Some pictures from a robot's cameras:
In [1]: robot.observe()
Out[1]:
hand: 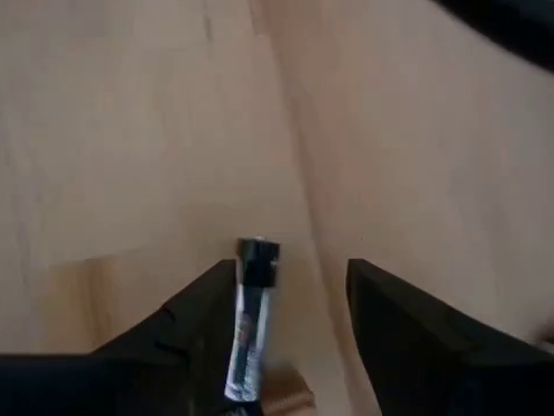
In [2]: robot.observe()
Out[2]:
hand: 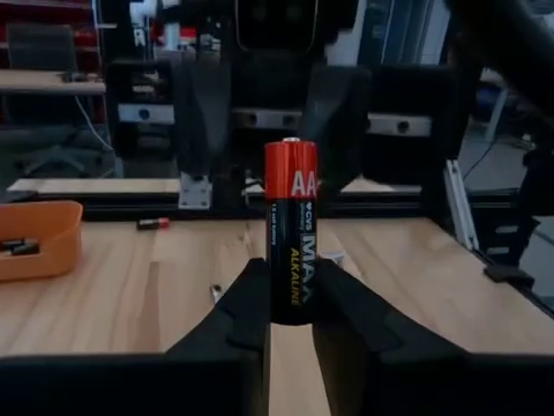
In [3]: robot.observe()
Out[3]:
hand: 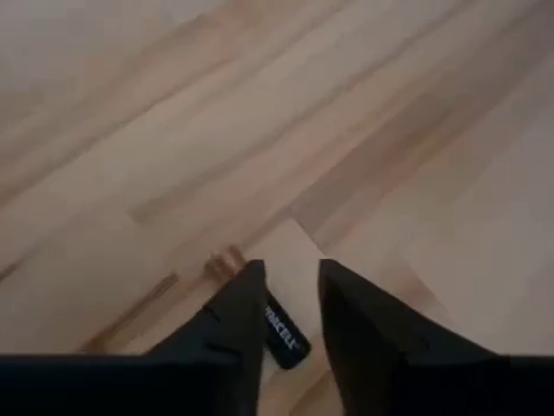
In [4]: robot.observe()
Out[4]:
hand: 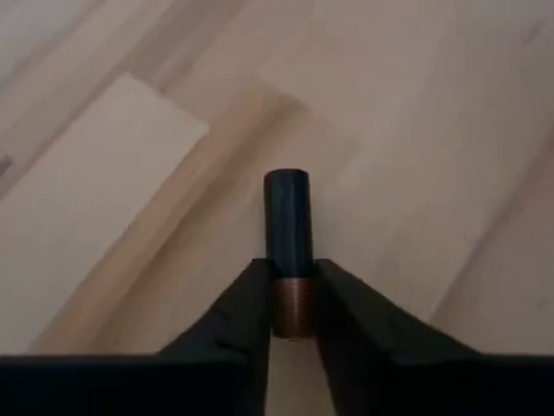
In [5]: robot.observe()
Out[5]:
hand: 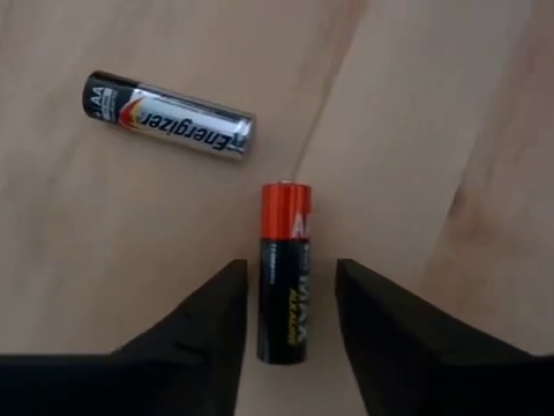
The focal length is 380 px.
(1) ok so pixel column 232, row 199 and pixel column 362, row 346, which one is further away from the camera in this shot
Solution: pixel column 232, row 199
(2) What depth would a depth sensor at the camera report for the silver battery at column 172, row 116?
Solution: 0.103 metres
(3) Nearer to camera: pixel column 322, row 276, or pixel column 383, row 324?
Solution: pixel column 383, row 324
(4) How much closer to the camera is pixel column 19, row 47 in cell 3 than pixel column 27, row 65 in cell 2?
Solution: 2.609 metres
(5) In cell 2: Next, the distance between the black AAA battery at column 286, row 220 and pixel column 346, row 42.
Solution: 0.151 metres
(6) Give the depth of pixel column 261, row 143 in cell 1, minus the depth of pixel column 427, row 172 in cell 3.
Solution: -0.047 metres
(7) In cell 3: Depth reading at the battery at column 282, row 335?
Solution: 0.132 metres
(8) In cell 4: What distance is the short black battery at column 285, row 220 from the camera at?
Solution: 0.107 metres
